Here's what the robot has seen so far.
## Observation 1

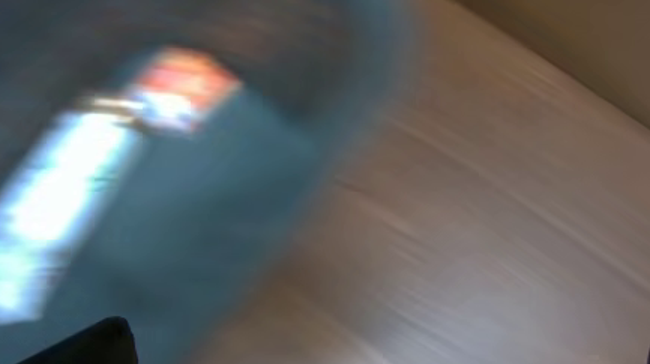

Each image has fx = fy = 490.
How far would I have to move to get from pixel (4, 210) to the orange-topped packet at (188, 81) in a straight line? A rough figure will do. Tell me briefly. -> Going straight from pixel (4, 210) to the orange-topped packet at (188, 81) covers 20 centimeters.
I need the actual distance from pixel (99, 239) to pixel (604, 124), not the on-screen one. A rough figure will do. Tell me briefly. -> The distance of pixel (99, 239) from pixel (604, 124) is about 54 centimeters.
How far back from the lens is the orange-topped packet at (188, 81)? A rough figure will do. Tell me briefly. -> Seen from the camera, the orange-topped packet at (188, 81) lies at a depth of 52 centimeters.
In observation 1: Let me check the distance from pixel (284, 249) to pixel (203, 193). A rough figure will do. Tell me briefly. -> As the crow flies, pixel (284, 249) to pixel (203, 193) is 10 centimeters.
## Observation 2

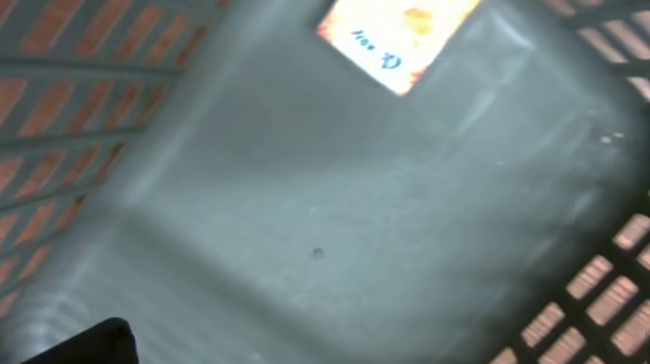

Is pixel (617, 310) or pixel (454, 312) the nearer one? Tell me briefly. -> Looking at pixel (617, 310) and pixel (454, 312), the camera sits closer to pixel (617, 310).
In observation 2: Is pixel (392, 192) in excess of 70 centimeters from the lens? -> no
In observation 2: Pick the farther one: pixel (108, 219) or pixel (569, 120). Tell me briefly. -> When pixel (108, 219) and pixel (569, 120) are compared by camera distance, the farther is pixel (108, 219).
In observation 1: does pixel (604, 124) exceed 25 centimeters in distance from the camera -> yes
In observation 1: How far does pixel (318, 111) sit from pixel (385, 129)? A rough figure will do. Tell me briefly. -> Measured point to point, pixel (385, 129) and pixel (318, 111) are 7 centimeters apart.
